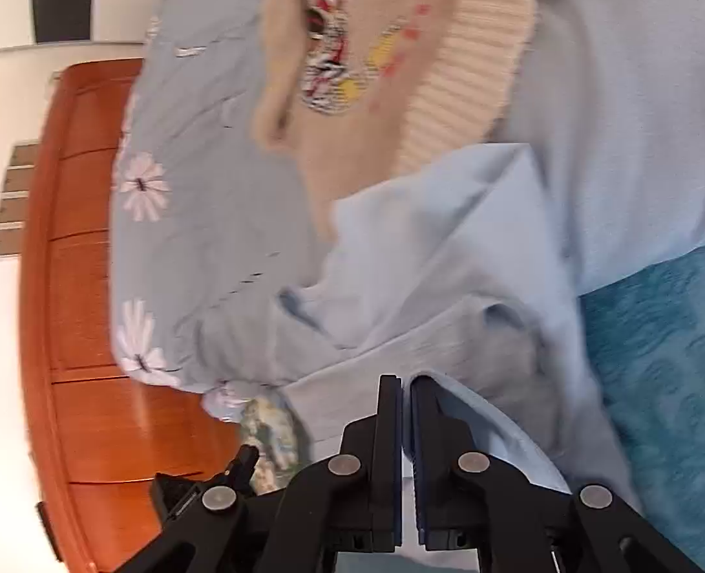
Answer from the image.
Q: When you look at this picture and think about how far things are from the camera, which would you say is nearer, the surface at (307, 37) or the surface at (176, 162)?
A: The surface at (307, 37), by the look of it.
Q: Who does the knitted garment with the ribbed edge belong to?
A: I can't tell from the photo who owns it.
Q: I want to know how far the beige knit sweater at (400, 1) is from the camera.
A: 19.6 cm from the camera.
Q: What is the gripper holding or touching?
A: A fold of light blue fabric
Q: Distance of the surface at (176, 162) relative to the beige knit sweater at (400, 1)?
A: The distance is about 63.0 cm.
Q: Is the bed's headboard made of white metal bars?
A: No, the headboard is reddish-brown and looks like panelled wood.
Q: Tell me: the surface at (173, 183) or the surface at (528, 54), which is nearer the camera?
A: The surface at (528, 54).
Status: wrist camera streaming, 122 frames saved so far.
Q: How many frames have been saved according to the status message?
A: 122 frames
